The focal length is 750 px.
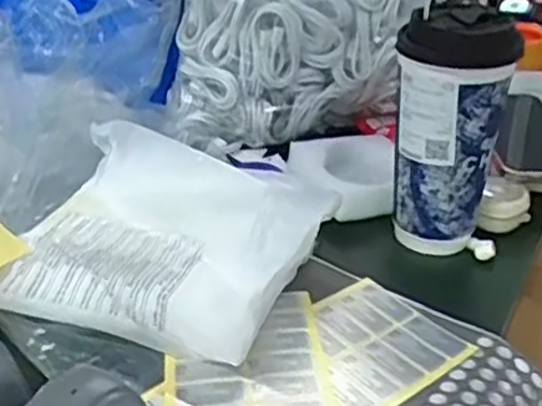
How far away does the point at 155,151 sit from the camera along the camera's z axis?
0.635 metres

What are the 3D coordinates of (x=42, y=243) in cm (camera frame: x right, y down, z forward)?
(-16.7, 3.0, 54.4)

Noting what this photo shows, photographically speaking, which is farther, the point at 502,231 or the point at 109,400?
the point at 502,231

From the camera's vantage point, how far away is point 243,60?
663mm

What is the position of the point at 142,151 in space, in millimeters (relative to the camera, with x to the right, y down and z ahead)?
(-110, -44, 636)

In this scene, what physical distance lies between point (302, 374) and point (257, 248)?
0.089 metres

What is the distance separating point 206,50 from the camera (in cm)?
68.0

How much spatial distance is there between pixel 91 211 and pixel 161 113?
7.75 inches

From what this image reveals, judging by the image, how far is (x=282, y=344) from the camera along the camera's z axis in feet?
1.648

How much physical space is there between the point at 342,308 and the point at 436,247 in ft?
0.359

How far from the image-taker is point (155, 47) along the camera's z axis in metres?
0.701

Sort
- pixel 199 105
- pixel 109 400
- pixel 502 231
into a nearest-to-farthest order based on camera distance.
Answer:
pixel 109 400
pixel 502 231
pixel 199 105

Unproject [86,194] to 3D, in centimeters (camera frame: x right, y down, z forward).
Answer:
(-14.9, -0.7, 60.0)

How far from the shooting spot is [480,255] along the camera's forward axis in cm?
59.8

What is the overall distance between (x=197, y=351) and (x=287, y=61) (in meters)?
0.299

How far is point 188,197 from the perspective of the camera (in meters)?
0.578

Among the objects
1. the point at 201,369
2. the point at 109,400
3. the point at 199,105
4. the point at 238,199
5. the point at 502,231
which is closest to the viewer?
the point at 109,400

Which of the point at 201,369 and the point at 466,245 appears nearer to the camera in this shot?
the point at 201,369

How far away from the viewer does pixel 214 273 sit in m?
0.504

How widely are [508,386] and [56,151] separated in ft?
1.403

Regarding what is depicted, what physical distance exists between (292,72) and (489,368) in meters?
0.320

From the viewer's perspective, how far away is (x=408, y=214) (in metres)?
0.592

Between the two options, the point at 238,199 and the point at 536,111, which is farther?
the point at 536,111
